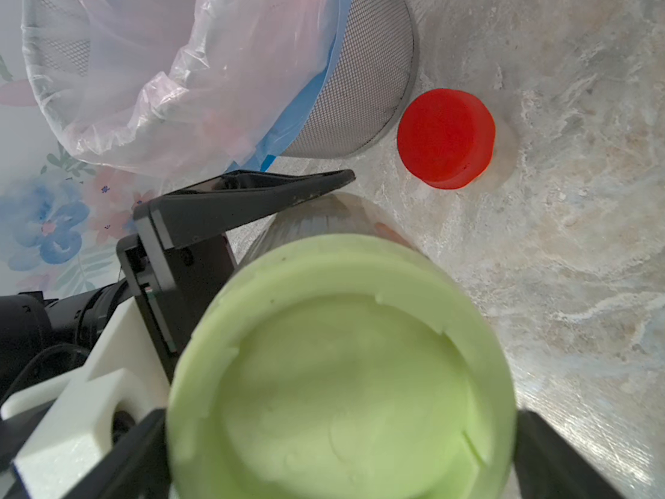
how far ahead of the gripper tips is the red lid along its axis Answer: Estimated 22.4 cm.
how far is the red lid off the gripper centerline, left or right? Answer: It's 6.9 cm to the right.
